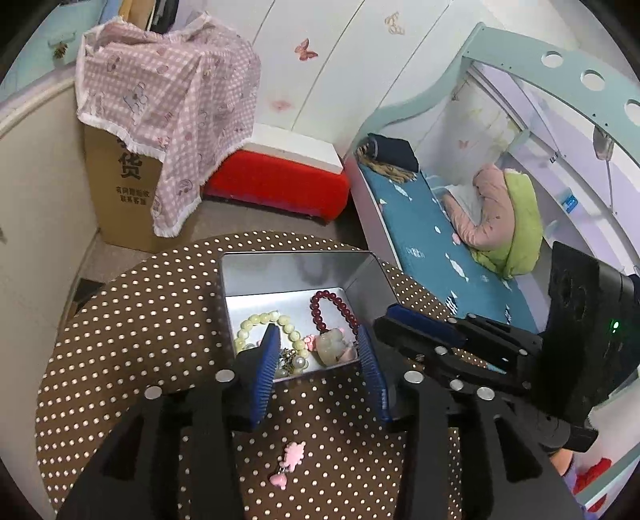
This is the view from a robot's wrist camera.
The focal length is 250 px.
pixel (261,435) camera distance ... 15.9 centimetres
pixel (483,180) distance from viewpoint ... 121.4 centimetres
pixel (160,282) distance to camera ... 19.7 centimetres
